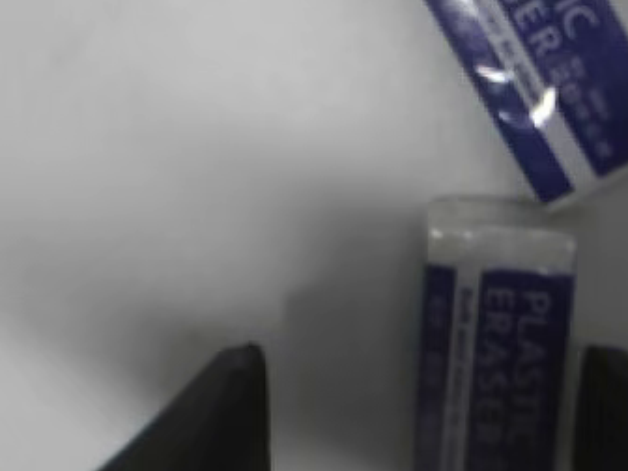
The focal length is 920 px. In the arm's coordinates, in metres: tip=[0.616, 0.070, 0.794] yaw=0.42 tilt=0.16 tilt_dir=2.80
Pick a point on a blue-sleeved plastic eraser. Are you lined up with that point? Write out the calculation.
Blue-sleeved plastic eraser: pixel (492, 399)
Where the gripper would land: (424, 412)
Offset right in the image ≈ 0.009 m
Offset up in the image ≈ 0.003 m
Image right, in the arm's axes = (cos(yaw), sin(yaw)) = (cos(0.42), sin(0.42)) = (0.913, 0.408)
Image up, in the arm's axes = (-sin(yaw), cos(yaw)) = (-0.408, 0.913)
Move = offset right · image right + offset up · image up = 0.009 · (0.913, 0.408) + 0.003 · (-0.408, 0.913) = (0.007, 0.006) m
New position = tip + move = (0.616, 0.070) + (0.007, 0.006) = (0.623, 0.076) m
Distance to move = √(0.007² + 0.006²) = 0.009 m
Lined up (within 0.02 m)? 0.009 < 0.02, so yes
